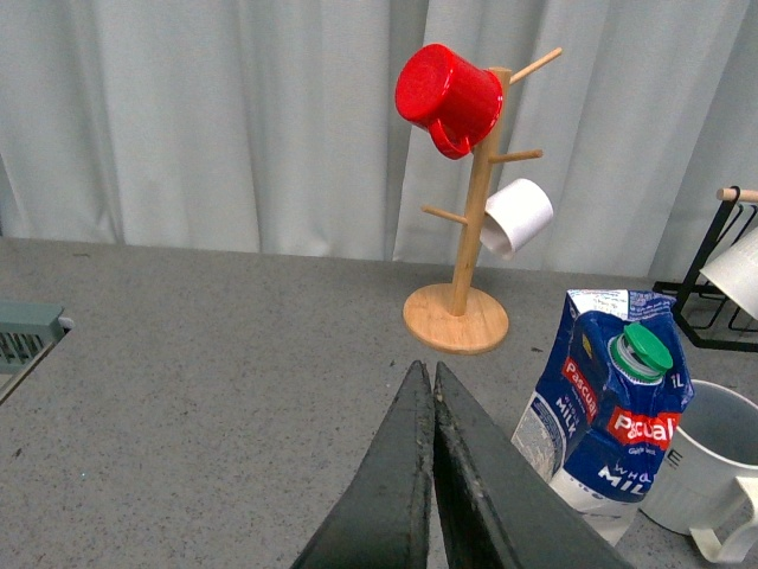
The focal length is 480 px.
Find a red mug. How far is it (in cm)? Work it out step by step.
Position in the image: (451, 97)
Edges: (409, 59), (488, 133)
Apparent span = sqrt((488 - 409)**2 + (133 - 59)**2) = 108 px
Actual span ~ 9.2 cm
Distance from the camera = focal length * actual span / apparent span = 480 * 9.2 / 108 = 40.9 cm
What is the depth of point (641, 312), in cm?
27.7
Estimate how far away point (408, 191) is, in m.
0.627
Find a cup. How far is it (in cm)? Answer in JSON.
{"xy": [516, 212], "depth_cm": 50.3}
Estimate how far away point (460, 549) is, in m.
0.077
